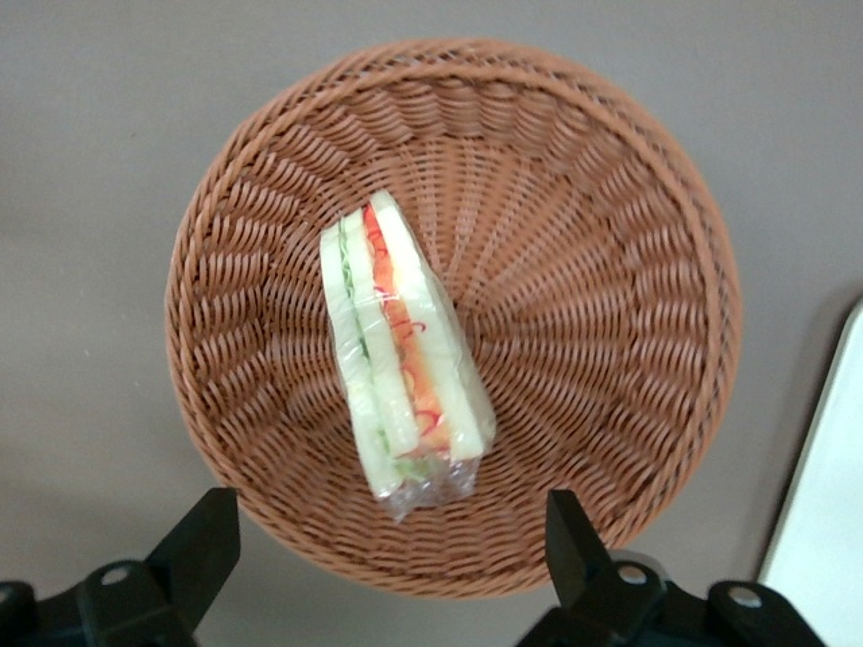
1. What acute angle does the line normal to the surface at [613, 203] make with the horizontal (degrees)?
27
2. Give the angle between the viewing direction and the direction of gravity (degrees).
11
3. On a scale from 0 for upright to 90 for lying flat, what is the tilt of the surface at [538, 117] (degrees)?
26
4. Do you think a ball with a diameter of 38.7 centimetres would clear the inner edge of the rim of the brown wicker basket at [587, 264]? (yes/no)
No.
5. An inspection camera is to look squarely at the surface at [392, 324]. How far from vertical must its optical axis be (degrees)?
42
